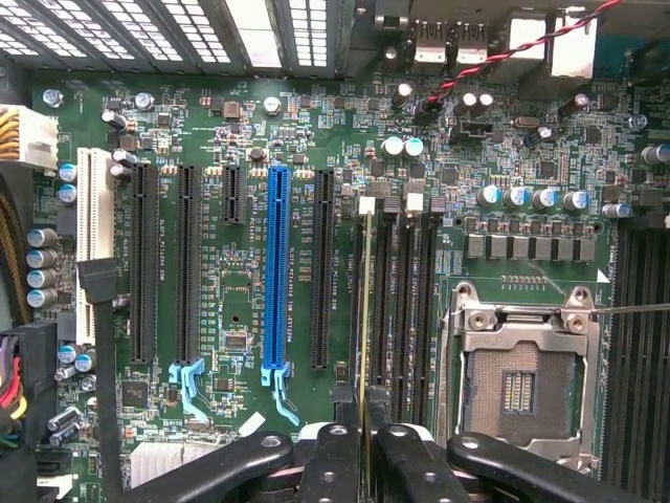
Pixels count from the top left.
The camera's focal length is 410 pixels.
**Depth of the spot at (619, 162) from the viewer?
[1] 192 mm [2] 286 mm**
1

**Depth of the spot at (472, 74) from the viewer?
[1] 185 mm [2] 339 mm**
1

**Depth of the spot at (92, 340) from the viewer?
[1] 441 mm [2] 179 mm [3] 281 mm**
2

